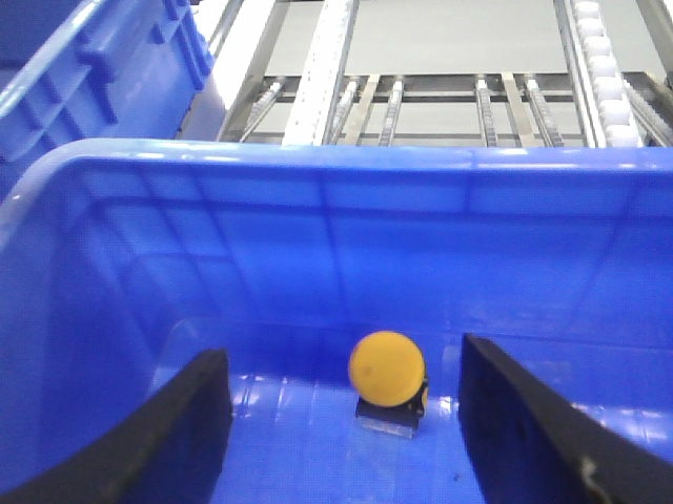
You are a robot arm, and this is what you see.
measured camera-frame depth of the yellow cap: 26.3 cm
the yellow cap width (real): 3.8 cm
